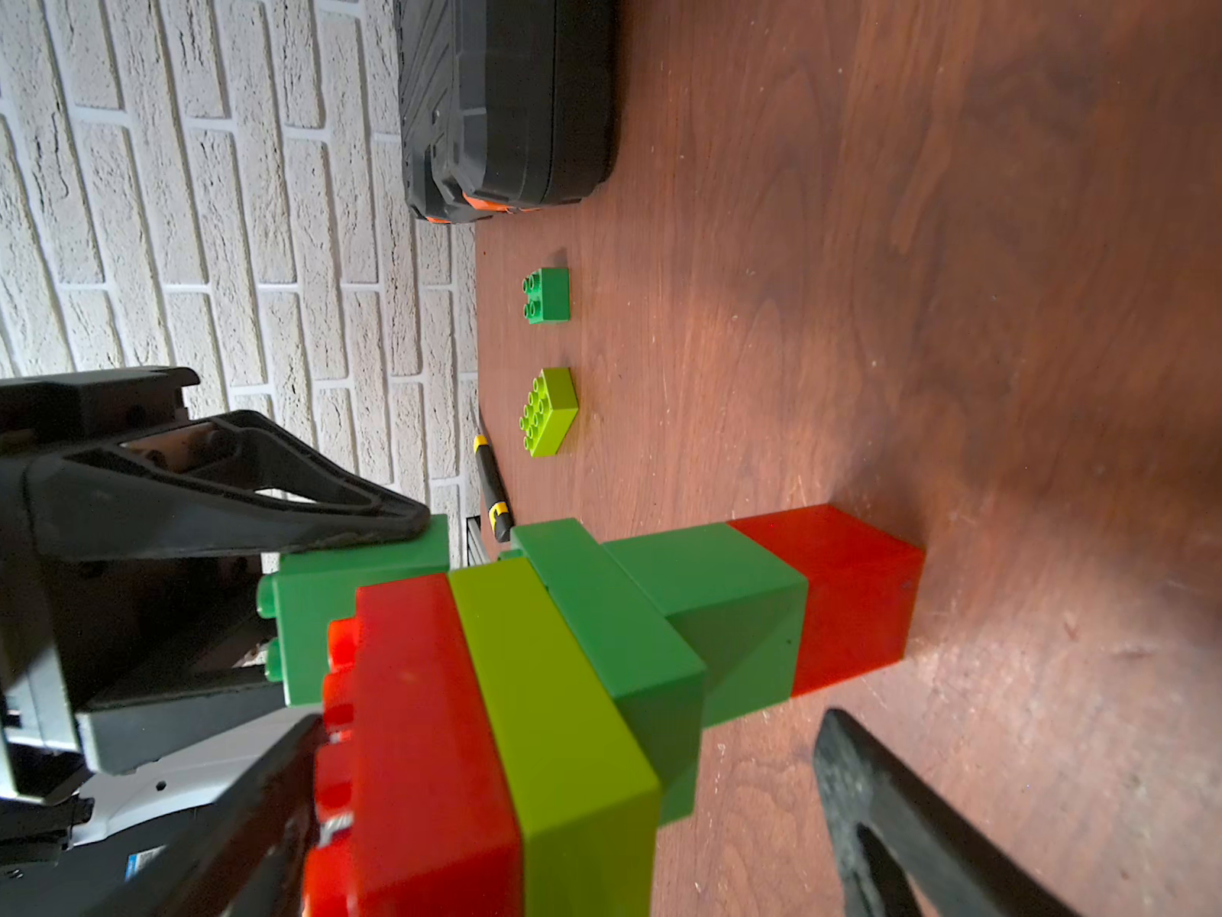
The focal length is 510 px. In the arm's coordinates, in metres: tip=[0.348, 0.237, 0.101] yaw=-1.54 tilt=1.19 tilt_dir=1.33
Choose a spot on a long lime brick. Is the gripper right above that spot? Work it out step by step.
Long lime brick: pixel (518, 632)
Where the gripper would land: (809, 669)
Offset right in the picture ≈ -0.008 m
Offset up in the picture ≈ 0.018 m
Picture right, in the arm's axes = (cos(yaw), sin(yaw)) = (cos(-1.54), sin(-1.54)) = (0.031, -1.000)
Picture up, in the arm's axes = (-sin(yaw), cos(yaw)) = (1.000, 0.031)
Move = offset right × picture right + offset up × picture up = -0.008 × (0.031, -1.000) + 0.018 × (1.000, 0.031) = (0.018, 0.009) m
Goal = tip + move = (0.348, 0.237) + (0.018, 0.009) = (0.366, 0.246) m
Distance to move = √(0.018² + 0.009²) = 0.02012 m
Lined up (within 0.02 m)? 0.02012 ≥ 0.02, so no
